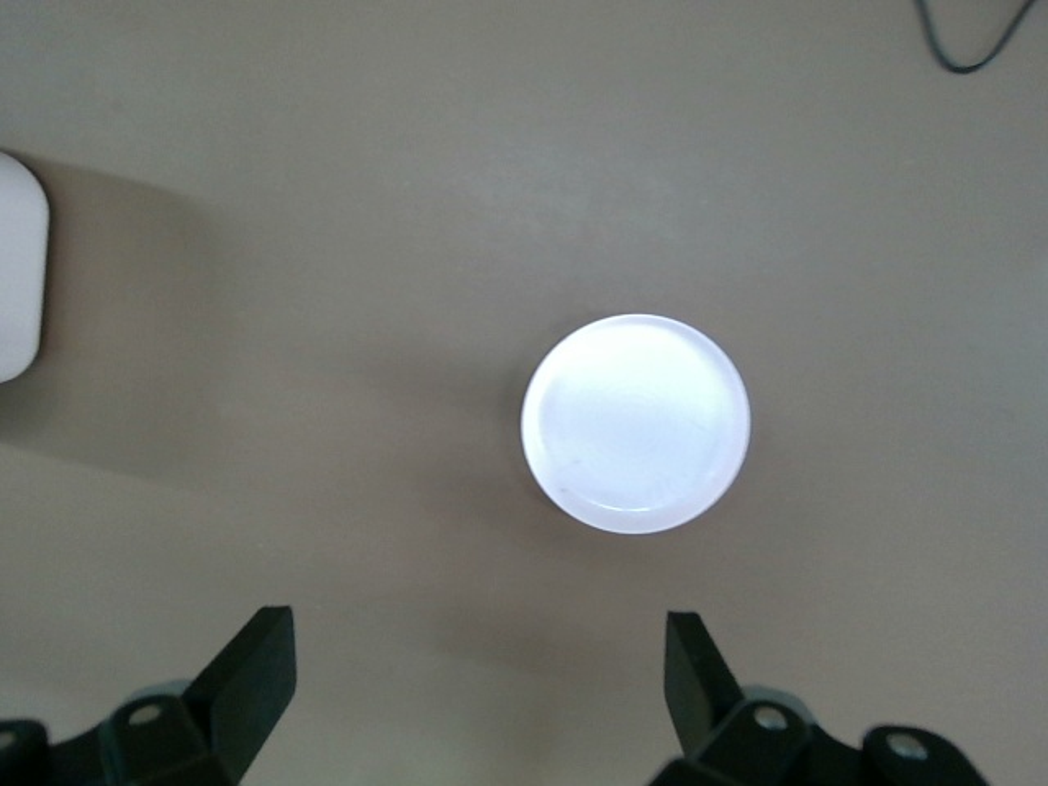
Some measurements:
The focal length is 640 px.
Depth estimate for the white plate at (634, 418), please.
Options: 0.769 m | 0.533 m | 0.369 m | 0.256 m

0.533 m

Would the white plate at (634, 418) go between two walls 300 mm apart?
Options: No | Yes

Yes

